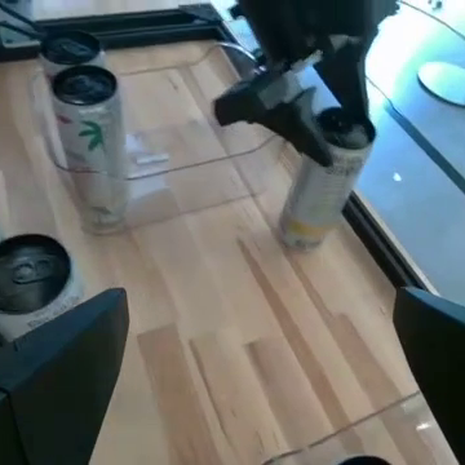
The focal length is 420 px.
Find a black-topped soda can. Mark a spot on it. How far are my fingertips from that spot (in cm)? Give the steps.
Where the fingertips would meet: pixel (270, 304), depth ≈ 10.9 cm
Black-topped soda can: pixel (71, 47), depth ≈ 37.1 cm
Ahead = object depth − fingertip depth = 37.1 − 10.9 = 26.2 cm
Right of the fingertips ≈ -15.1 cm
Down from the fingertips ≈ -18.4 cm
Total distance = √(ahead² + right² + down²) = √(26.2² + (-15.1)² + (-18.4)²) = 35.4 cm
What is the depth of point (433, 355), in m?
0.09
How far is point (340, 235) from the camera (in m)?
0.49
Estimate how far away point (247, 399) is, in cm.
36.5
